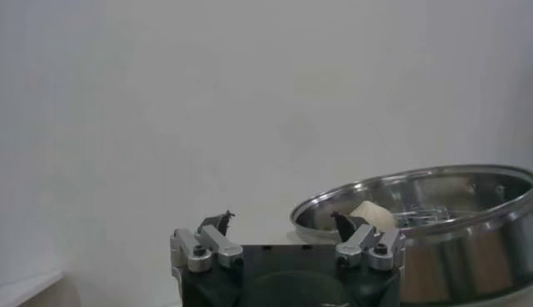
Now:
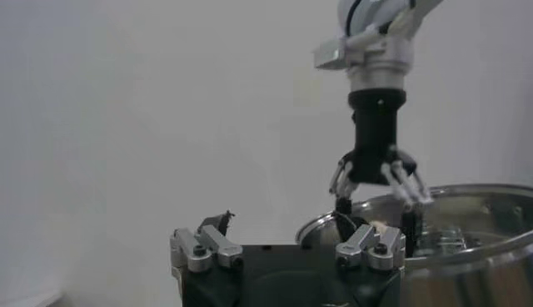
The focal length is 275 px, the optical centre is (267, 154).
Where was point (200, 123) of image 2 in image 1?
[196, 107]
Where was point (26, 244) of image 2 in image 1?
[25, 226]
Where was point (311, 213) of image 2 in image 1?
[305, 196]
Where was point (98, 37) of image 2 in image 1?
[92, 19]
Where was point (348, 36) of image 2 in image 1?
moved
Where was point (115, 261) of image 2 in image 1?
[114, 243]
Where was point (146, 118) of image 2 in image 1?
[143, 103]
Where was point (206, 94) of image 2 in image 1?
[202, 79]
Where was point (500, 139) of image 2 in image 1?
[490, 124]
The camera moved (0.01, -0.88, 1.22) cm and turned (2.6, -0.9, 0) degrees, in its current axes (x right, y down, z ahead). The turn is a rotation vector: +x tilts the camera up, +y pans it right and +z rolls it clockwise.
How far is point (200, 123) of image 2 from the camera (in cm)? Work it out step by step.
Same point in image 1: (196, 107)
Lens distortion: small
With the camera's turn undone = (196, 107) rotated by (-2.6, 0.9, 0) degrees = (201, 120)
Shift in y = 120 - 123 = -3 px, too small to triangulate
Estimated depth ≈ 69.6 cm
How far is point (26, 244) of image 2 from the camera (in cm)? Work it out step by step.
Same point in image 1: (25, 226)
Lens distortion: small
With the camera's turn undone = (25, 226) rotated by (-2.6, 0.9, 0) degrees = (30, 238)
Shift in y = 238 - 244 = -6 px, too small to triangulate
Estimated depth ≈ 68.6 cm
